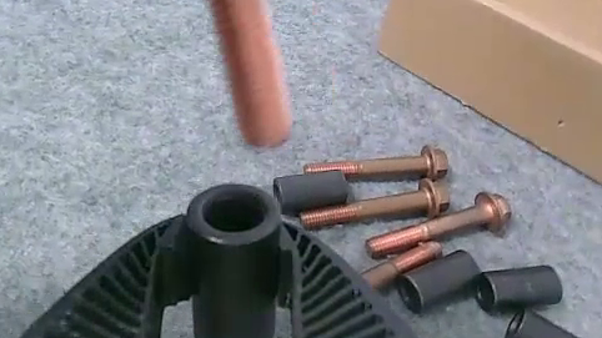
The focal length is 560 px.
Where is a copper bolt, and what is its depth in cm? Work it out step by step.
Pixel: (490, 212)
Edges: (370, 238), (509, 208)
Size in the image = √((509 − 370)² + (238 − 208)²) = 142 px
Physical size ≈ 7.0 cm
Depth = focal length × physical size ÷ size in the image = 560 × 7.0 ÷ 142 = 27.6 cm
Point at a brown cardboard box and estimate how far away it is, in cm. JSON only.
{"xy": [528, 25], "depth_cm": 28.8}
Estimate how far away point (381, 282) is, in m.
0.252
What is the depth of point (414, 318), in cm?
25.1
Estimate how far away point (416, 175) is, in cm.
29.7
